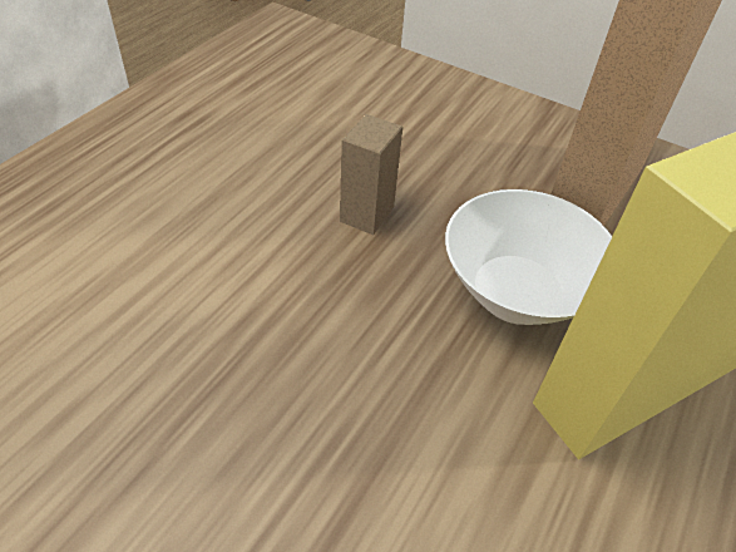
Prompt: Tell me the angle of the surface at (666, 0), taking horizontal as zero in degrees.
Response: ~90 deg.

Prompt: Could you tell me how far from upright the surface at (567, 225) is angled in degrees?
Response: ~30 deg.

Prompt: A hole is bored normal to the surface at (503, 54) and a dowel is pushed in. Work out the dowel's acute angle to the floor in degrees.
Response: ~0 deg.

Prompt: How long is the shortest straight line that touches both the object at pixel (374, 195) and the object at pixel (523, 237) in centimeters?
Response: ~4.8 cm.

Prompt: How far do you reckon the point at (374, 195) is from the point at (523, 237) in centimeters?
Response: ~9.5 cm.

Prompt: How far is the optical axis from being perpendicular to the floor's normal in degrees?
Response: ~49 deg.

